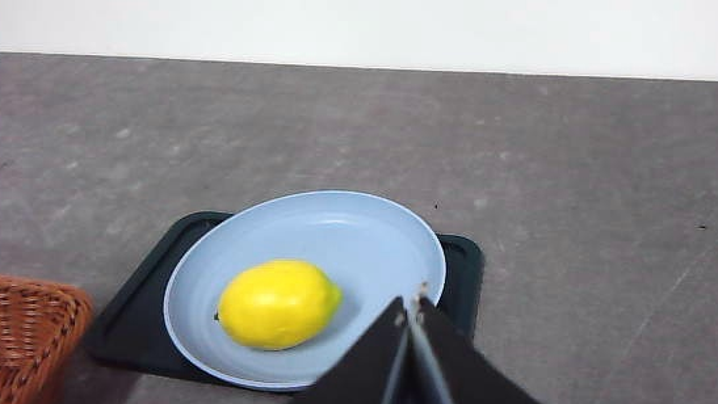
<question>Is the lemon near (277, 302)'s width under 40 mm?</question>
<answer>no</answer>
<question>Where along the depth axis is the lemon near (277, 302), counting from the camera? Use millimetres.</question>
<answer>approximately 377 mm</answer>
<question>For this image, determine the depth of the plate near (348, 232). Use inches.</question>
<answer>approximately 19.5 in</answer>
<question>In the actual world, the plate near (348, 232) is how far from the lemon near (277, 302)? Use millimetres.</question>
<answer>approximately 128 mm</answer>
